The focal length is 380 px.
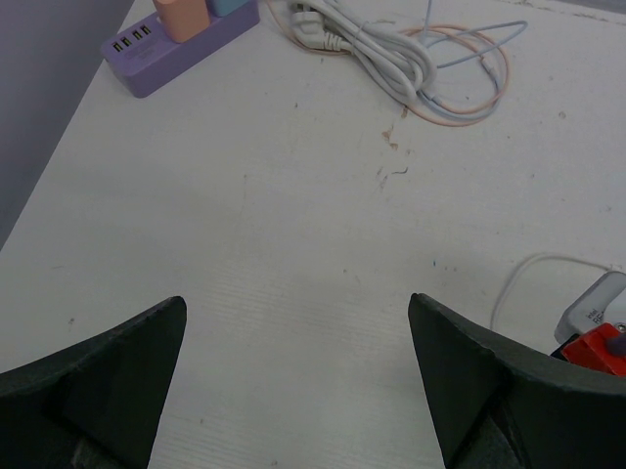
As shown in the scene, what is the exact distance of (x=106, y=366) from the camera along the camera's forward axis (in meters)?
0.090

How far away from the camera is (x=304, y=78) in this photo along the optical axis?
1.256 feet

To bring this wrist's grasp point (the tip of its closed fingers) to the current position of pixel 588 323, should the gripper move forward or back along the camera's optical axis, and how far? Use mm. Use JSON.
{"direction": "forward", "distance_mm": 23}

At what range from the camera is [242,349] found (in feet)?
0.978

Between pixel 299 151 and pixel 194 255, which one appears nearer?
pixel 194 255

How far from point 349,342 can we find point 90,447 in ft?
0.772

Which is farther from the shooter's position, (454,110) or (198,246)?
(454,110)

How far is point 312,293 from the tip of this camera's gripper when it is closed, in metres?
0.168

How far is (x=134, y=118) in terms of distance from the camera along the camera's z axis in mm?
361

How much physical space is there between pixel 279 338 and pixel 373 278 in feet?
0.299

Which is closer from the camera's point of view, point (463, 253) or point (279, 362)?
point (279, 362)

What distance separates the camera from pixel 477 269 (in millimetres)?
327

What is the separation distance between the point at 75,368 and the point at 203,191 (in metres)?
0.273

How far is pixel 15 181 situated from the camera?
1.139ft

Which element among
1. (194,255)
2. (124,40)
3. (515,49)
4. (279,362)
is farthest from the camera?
(515,49)

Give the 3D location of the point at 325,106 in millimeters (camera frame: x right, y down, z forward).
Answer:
(6, -129, 374)

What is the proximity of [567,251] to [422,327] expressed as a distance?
278 mm

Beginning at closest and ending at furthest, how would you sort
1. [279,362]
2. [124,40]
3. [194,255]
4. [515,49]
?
[279,362] < [194,255] < [124,40] < [515,49]

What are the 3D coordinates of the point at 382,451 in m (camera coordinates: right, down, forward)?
(0.047, 0.158, 0.279)

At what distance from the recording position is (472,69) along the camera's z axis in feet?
1.301

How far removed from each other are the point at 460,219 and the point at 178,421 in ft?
0.930

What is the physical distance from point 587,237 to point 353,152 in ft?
0.740

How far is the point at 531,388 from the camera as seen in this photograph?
66 mm

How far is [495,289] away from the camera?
32.2 cm

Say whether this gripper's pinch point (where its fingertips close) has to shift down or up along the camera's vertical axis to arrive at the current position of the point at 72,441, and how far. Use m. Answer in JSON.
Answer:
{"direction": "down", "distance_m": 0.018}

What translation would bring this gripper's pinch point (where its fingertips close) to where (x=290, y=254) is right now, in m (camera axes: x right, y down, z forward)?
(-0.016, -0.010, 0.176)

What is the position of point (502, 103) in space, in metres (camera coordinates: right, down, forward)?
(0.186, -0.137, 0.384)
